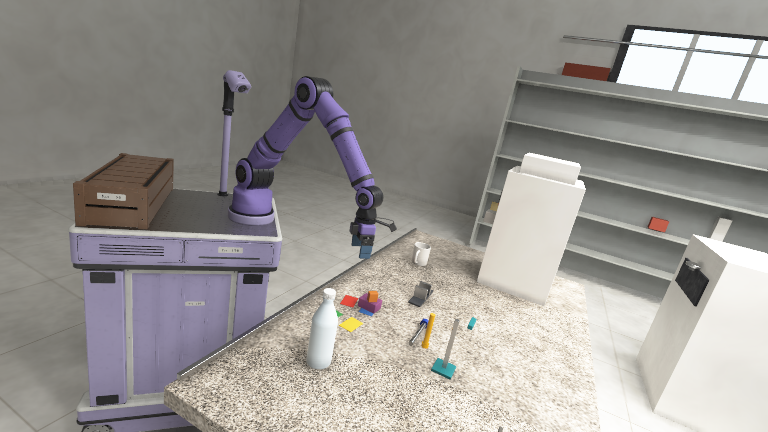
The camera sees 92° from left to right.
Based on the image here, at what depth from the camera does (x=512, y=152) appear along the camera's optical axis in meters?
4.496

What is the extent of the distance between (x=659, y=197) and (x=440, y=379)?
404.7cm

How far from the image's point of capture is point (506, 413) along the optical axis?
976mm

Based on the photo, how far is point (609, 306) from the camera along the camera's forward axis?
3773 millimetres

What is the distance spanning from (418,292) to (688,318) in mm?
1947

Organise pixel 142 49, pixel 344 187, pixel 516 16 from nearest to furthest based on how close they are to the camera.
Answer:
pixel 142 49 → pixel 516 16 → pixel 344 187

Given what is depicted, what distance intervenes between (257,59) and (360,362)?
642.0cm

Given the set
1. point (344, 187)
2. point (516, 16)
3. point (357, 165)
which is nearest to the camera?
point (357, 165)

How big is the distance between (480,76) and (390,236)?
9.817 ft

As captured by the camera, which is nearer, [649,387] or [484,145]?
[649,387]

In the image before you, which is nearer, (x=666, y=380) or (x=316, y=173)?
(x=666, y=380)

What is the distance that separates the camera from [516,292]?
1.652m

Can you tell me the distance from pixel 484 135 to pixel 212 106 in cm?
424.4

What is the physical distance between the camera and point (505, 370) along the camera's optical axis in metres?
1.145

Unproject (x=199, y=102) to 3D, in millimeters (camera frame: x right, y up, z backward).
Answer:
(-2747, 1690, -5581)

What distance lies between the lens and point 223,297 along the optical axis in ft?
4.956

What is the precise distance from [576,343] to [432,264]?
68.9cm

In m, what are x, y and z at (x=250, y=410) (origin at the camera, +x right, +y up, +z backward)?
(-0.299, -0.436, -0.840)

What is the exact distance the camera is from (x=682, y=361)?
7.322 ft

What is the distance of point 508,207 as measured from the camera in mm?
1597

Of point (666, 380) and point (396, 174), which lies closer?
point (666, 380)

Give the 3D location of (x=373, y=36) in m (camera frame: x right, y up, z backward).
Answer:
(-0.177, 3.026, -6.320)

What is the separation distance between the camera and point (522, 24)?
533.6 centimetres
